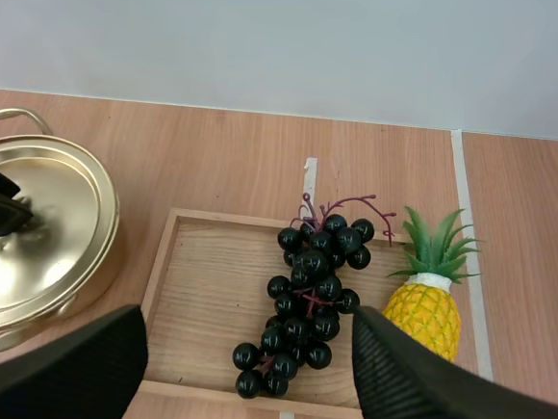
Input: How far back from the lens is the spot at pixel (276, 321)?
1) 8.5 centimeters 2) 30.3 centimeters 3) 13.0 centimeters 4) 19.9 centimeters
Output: 2
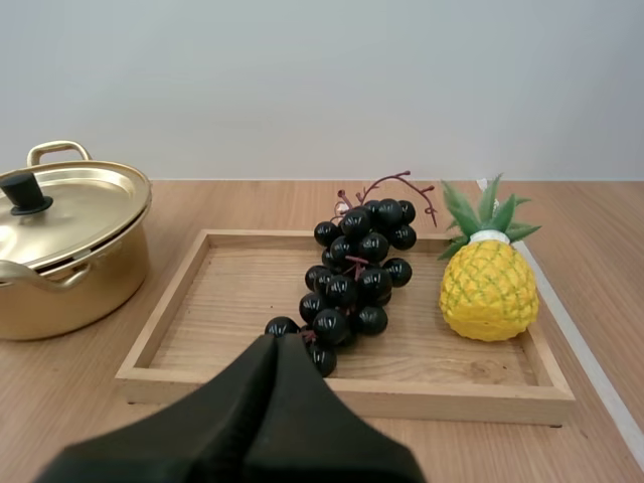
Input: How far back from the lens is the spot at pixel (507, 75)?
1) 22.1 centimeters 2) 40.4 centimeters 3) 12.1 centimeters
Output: 2
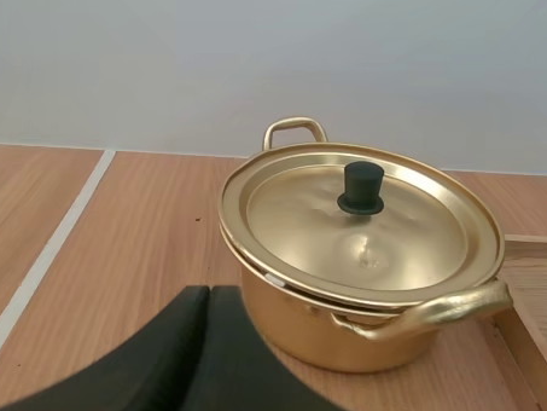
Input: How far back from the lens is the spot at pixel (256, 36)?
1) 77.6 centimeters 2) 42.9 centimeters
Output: 2
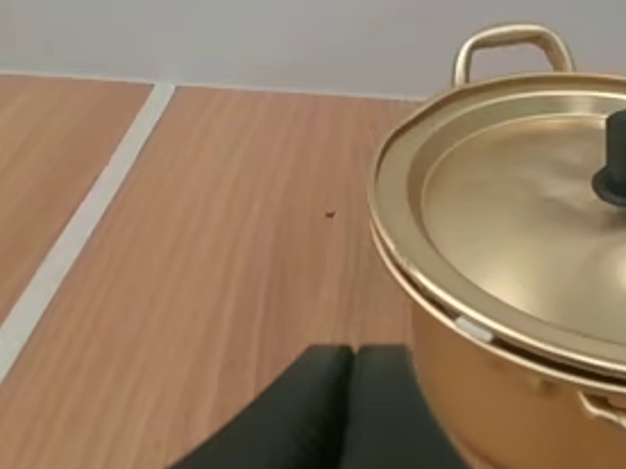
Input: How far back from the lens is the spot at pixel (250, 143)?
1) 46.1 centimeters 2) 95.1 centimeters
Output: 1
